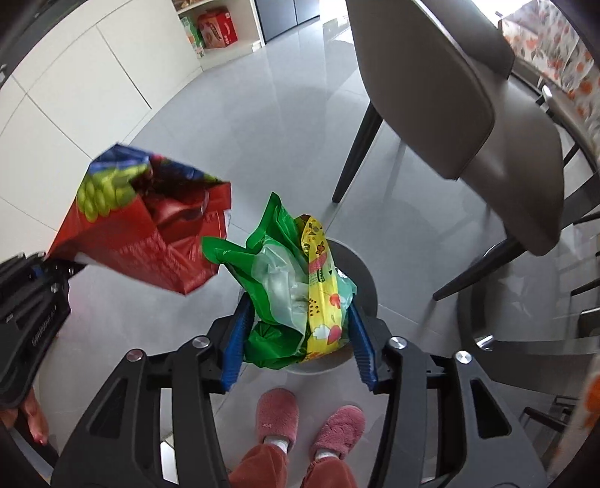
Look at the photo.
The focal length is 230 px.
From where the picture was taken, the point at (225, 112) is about 905 mm away.
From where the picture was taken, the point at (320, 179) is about 735 mm away.
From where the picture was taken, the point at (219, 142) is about 837 mm away.
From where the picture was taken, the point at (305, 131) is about 812 mm away.
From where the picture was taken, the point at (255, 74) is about 1006 mm away.
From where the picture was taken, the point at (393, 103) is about 246 mm away.
